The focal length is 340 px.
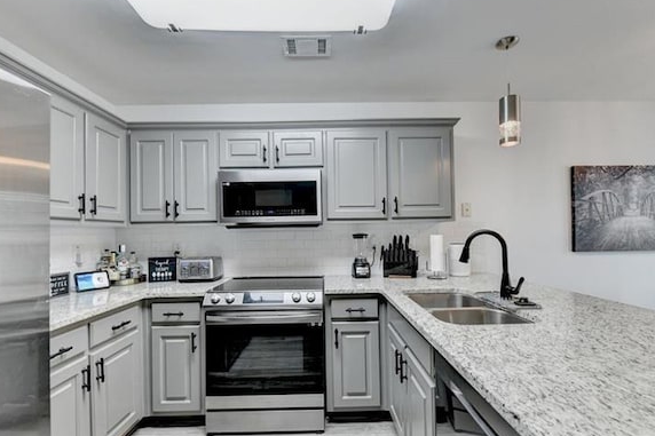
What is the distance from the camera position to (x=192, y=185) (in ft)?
8.57

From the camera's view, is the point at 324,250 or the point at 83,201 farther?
the point at 324,250

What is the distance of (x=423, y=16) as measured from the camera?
180 centimetres

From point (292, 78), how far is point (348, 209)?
1.06m

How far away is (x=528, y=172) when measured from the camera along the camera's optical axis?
306 centimetres

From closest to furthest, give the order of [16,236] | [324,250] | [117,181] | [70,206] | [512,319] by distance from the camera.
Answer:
[16,236]
[512,319]
[70,206]
[117,181]
[324,250]

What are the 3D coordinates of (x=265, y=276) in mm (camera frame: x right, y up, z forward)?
(-547, -509, 2892)

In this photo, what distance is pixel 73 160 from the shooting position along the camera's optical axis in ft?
6.62

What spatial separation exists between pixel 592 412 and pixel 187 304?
214 centimetres

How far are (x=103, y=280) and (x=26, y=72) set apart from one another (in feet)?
4.51

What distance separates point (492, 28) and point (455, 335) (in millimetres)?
1720

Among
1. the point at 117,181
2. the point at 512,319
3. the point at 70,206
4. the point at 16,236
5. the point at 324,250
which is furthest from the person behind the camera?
the point at 324,250

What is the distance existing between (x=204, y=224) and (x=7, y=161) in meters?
1.95

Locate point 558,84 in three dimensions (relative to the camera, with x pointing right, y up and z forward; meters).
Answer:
(1.79, 1.04, 2.71)

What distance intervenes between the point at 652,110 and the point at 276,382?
155 inches

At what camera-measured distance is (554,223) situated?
3.04 metres

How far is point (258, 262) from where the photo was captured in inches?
115

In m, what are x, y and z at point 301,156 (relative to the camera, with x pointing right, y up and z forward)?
(-0.21, 0.49, 2.65)

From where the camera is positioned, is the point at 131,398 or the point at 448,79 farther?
the point at 448,79

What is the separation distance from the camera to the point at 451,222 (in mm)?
3015

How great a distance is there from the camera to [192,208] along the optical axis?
8.57 ft

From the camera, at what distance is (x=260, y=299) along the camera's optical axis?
2.16 metres

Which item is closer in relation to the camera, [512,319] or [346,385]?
[512,319]
